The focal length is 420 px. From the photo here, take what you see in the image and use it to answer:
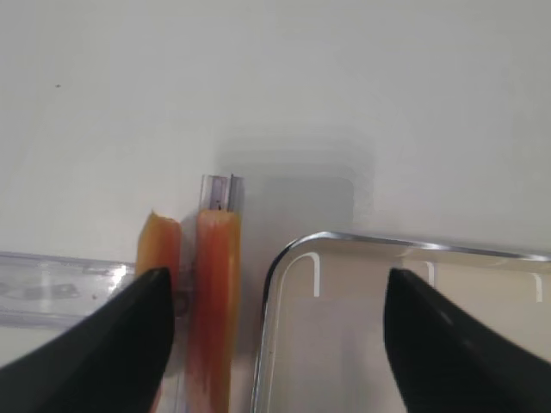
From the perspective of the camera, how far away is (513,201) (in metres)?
0.251

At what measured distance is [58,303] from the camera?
0.710ft

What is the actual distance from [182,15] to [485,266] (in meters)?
0.226

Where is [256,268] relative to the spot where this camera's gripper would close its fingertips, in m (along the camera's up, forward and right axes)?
(-0.017, 0.111, -0.012)

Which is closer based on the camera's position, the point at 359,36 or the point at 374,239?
the point at 374,239

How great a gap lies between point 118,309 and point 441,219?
0.660 ft

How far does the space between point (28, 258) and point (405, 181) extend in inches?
8.13

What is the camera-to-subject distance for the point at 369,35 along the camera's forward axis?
247mm

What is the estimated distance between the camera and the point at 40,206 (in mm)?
219

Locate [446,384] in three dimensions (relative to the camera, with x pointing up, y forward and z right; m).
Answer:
(-0.038, 0.083, 0.033)

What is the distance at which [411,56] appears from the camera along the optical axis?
0.249 metres

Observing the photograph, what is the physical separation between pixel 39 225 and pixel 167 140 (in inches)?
3.07

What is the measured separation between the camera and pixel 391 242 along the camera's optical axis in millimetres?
226

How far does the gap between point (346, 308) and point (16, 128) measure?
0.659 feet

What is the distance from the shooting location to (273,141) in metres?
0.237

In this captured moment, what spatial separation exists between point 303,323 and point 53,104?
7.01 inches

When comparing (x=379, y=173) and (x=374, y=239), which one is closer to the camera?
(x=374, y=239)

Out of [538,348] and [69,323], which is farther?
[538,348]

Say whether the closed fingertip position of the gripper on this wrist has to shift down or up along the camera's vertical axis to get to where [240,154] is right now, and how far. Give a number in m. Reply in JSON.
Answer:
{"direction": "up", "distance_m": 0.046}

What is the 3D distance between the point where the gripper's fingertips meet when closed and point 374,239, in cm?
11.4

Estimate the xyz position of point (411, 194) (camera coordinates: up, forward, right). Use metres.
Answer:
(-0.004, 0.244, 0.078)

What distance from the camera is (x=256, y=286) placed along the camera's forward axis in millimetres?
231

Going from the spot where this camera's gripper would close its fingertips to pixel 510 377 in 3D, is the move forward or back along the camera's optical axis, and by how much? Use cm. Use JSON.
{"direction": "back", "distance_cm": 5.4}

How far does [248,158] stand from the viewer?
0.235m

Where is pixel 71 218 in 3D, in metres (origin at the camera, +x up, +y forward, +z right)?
(-0.016, 0.221, -0.106)
